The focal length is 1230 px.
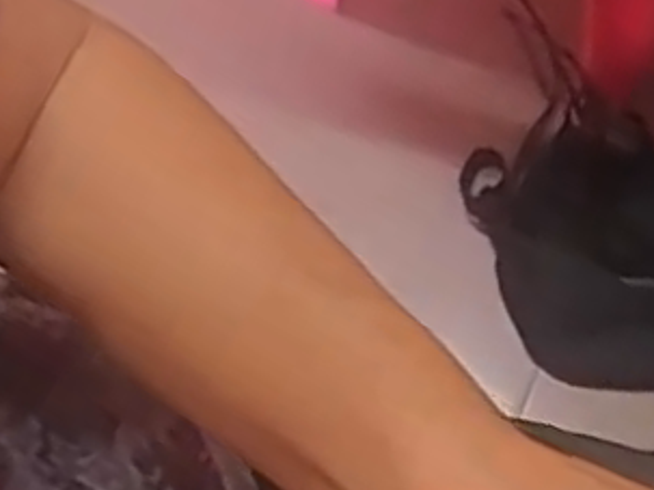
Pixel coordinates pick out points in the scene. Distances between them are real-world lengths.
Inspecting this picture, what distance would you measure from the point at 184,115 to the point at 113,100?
2.1 cm

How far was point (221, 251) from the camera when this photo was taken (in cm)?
31.1

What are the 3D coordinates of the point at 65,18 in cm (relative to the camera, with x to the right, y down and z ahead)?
(-7.3, -6.5, 37.6)

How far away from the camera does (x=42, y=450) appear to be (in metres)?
0.38

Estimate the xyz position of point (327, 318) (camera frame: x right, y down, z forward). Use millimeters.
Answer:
(0, 17, 289)

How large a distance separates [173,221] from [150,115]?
45 mm

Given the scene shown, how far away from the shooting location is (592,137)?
3.799ft

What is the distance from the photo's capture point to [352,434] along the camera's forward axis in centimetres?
27.3

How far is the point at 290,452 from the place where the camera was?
289 millimetres

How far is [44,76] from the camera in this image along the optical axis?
36.8 cm

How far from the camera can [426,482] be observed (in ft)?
0.83

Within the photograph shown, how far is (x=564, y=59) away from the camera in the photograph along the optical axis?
1.13 meters

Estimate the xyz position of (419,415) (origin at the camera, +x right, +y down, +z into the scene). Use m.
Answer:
(0.020, 0.037, 0.263)

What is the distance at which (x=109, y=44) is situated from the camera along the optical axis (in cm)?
37.0

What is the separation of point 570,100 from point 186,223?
872 mm

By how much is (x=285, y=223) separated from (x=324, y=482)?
0.07 meters
